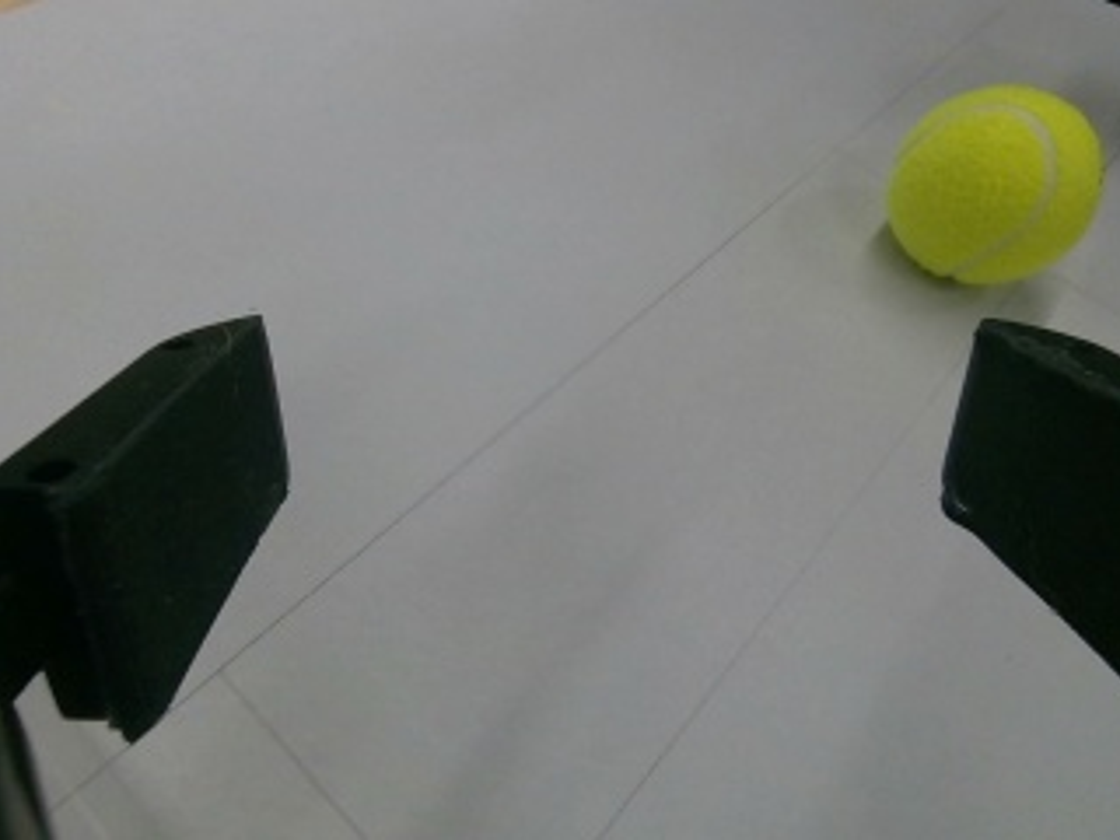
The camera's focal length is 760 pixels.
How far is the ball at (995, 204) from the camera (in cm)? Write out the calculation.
True size ≈ 6.6 cm
Edge pixels: (995, 85), (995, 285)
Size in pixels = 285 − 85 = 200 px
Distance from the camera = focal length × true size / size in pixels = 760 × 6.6 / 200 = 25.1 cm
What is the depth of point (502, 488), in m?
0.217
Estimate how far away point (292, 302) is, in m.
0.247
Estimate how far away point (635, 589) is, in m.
0.204
